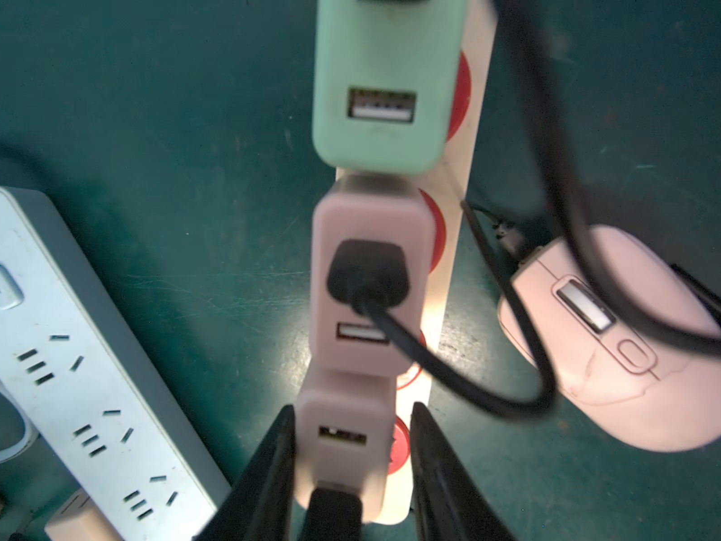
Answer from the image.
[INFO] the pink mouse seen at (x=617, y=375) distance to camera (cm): 12.0
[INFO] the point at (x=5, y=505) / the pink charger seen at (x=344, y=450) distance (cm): 33.2
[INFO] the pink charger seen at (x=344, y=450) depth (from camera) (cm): 7.6
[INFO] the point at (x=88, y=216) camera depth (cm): 14.9
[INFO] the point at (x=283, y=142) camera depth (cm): 13.2
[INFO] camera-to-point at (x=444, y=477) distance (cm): 6.7
